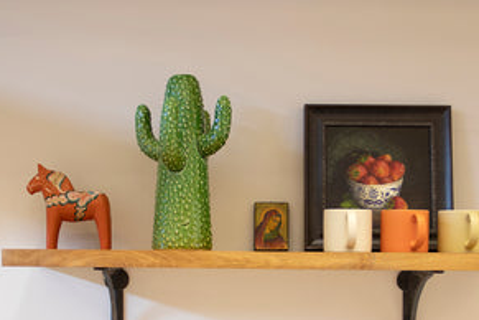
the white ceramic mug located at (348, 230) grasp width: 0.08 m
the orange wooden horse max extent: 0.18 m
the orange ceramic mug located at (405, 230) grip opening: 0.09 m
